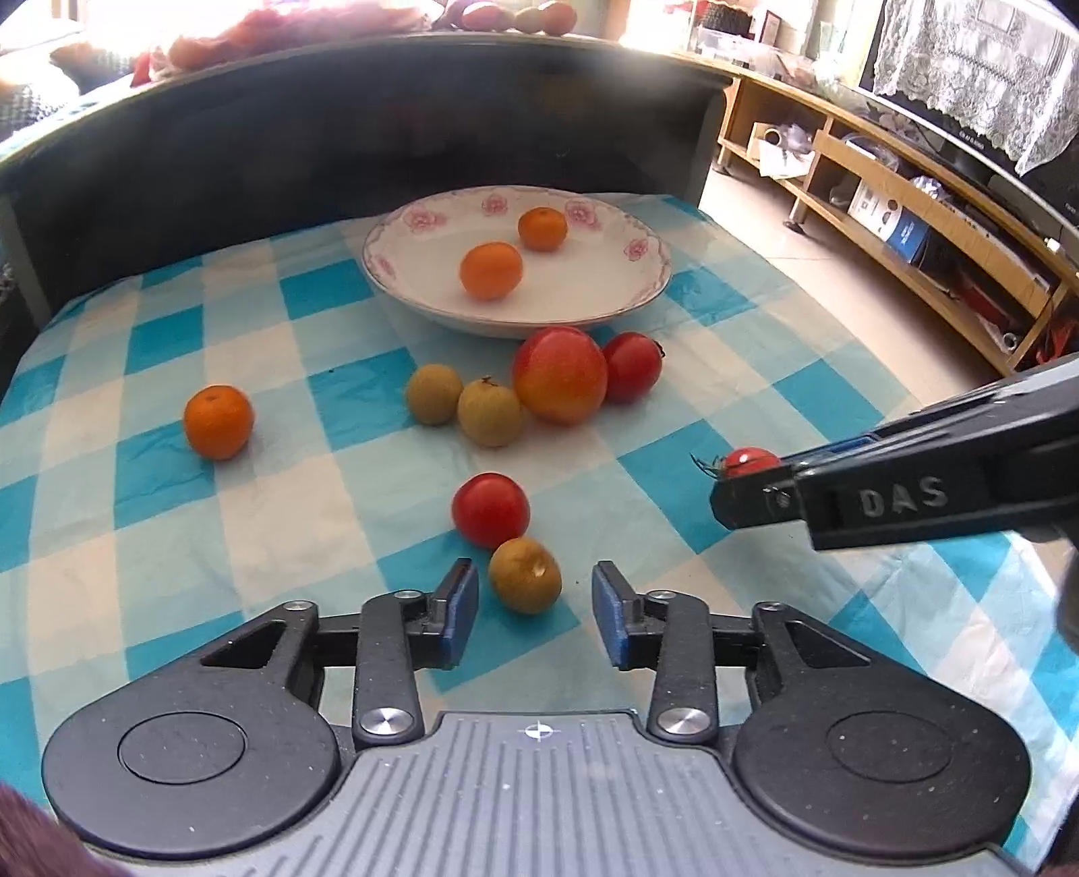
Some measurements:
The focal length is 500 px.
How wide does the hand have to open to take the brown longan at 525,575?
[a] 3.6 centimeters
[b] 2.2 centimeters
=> [b] 2.2 centimeters
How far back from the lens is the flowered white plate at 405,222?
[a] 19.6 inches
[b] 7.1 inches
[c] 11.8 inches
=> [c] 11.8 inches
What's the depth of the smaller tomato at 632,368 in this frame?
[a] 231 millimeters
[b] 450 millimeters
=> [a] 231 millimeters
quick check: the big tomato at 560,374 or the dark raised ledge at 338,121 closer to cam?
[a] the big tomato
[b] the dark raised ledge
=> [a] the big tomato
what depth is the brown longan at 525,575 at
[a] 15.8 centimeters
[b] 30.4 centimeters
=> [a] 15.8 centimeters
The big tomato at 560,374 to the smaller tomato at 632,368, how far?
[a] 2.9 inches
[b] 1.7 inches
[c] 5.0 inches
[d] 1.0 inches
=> [b] 1.7 inches
